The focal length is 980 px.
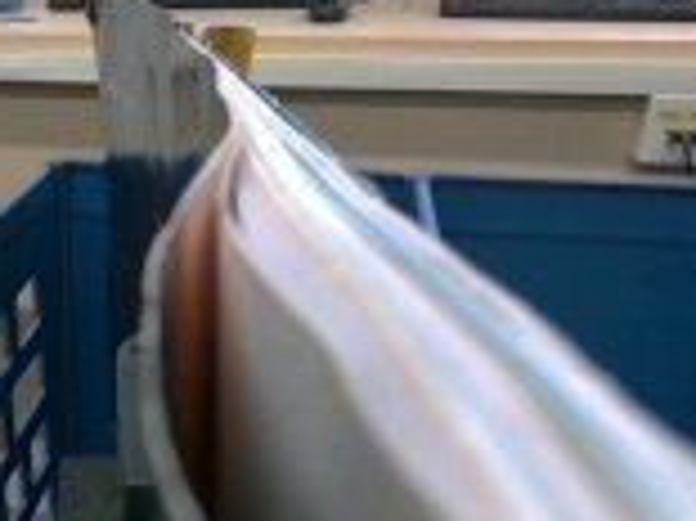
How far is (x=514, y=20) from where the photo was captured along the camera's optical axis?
57.03 inches

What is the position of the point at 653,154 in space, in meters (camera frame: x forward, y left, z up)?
(1.330, -0.364, 0.126)

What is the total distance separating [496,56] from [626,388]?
1.09m

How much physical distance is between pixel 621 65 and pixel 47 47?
71.8 cm

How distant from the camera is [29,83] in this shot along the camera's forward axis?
1300 mm

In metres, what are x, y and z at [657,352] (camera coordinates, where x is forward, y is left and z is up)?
(0.237, -0.067, -0.021)

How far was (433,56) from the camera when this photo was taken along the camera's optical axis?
1.28 metres

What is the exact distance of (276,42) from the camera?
1.30m

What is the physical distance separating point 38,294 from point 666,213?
0.14 m

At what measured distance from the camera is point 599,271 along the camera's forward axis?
0.755 feet

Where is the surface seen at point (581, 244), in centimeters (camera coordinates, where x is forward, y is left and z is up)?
(22.8, -4.9, 0.3)

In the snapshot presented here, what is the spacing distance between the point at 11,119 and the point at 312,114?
16.38 inches

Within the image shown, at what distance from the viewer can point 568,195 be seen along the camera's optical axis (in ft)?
0.74

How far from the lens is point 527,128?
52.20 inches

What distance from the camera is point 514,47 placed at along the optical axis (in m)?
1.31

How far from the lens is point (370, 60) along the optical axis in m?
1.27
